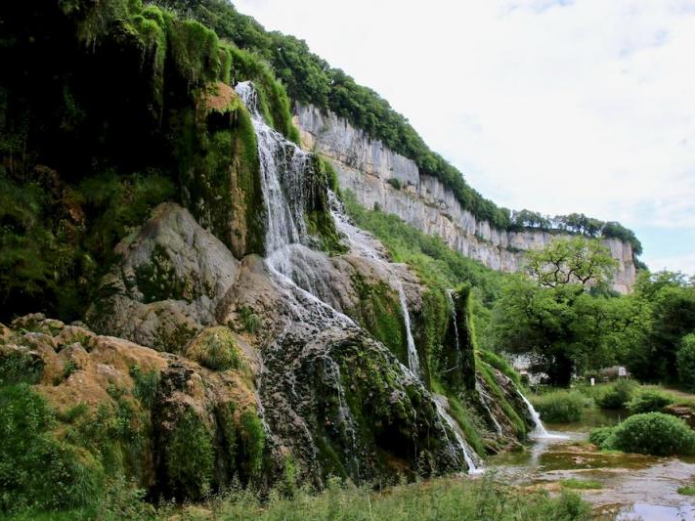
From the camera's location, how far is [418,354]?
1790cm

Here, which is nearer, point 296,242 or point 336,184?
point 296,242

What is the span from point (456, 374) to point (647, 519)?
455 inches

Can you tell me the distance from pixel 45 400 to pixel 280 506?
3.54 m

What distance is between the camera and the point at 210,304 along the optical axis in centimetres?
1309

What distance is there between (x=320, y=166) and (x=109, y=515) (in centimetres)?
1396

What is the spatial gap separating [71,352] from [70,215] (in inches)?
213

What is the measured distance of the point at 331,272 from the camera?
634 inches

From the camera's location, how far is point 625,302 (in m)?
42.4

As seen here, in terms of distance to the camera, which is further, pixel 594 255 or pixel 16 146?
pixel 594 255

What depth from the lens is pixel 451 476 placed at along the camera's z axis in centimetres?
1186

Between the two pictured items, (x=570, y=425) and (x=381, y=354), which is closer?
(x=381, y=354)

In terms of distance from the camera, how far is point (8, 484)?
660 cm

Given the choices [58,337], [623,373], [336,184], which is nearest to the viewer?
[58,337]

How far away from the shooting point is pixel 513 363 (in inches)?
1936

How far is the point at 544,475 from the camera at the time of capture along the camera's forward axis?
528 inches

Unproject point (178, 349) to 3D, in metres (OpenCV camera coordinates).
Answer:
(-3.47, 1.82, 11.69)

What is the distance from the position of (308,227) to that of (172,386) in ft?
29.3

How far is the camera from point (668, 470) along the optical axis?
1398 cm

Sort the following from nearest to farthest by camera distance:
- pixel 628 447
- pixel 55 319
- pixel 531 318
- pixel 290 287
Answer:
pixel 55 319 < pixel 290 287 < pixel 628 447 < pixel 531 318

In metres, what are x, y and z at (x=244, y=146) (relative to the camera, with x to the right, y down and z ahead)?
(-2.85, -3.17, 15.83)

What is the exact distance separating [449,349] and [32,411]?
15232mm

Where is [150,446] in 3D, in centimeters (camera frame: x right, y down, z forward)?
(-296, 278, 853)
